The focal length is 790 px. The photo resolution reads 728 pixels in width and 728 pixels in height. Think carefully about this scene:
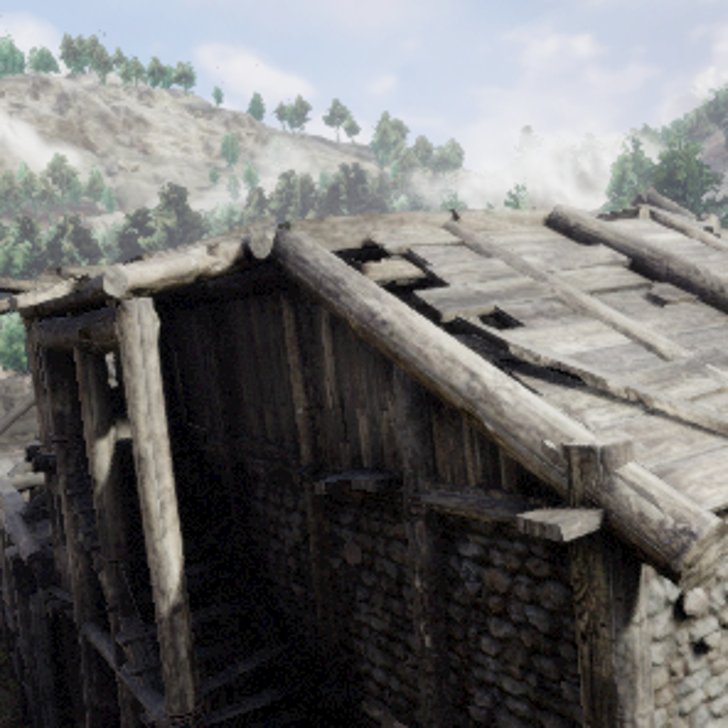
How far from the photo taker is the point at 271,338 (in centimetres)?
1091

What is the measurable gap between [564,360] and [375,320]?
205 centimetres

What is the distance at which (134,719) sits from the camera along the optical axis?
11177mm

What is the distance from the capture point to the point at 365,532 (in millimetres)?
9416

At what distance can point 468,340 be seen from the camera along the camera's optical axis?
26.8 feet

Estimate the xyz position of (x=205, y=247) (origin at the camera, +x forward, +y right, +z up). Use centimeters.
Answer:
(985, -195, 139)

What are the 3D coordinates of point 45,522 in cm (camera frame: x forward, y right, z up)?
(1741, -721, -363)

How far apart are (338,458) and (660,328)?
414 cm

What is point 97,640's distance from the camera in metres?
12.3

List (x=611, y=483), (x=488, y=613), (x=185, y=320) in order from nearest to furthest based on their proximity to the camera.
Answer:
(x=611, y=483) → (x=488, y=613) → (x=185, y=320)

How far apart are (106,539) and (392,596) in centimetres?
459

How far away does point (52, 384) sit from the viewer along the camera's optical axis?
13.0 meters

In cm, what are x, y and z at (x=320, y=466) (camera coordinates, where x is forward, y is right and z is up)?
(1001, -56, -134)

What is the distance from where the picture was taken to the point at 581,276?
10462mm

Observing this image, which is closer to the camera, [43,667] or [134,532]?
[134,532]

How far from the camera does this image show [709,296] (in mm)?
10376

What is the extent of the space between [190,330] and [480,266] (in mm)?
5502

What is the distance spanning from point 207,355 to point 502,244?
16.4ft

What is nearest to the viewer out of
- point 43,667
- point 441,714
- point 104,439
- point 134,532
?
point 441,714

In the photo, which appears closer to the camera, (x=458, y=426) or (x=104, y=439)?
(x=458, y=426)

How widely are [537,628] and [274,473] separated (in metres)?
5.28

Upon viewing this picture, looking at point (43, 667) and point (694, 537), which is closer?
point (694, 537)

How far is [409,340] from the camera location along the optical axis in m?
8.13
